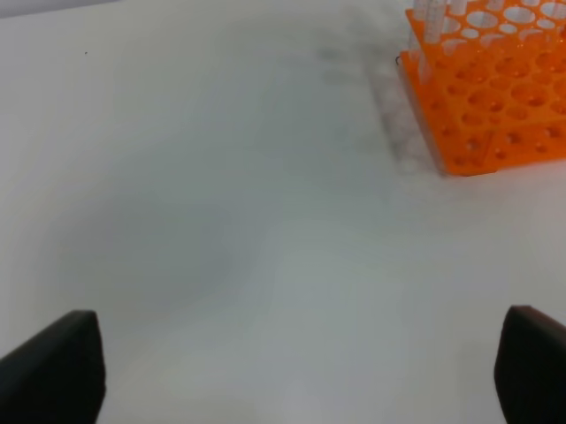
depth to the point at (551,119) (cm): 39.2
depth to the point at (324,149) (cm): 45.5
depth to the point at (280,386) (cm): 32.9
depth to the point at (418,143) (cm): 46.0
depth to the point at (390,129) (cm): 47.1
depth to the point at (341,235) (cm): 39.9
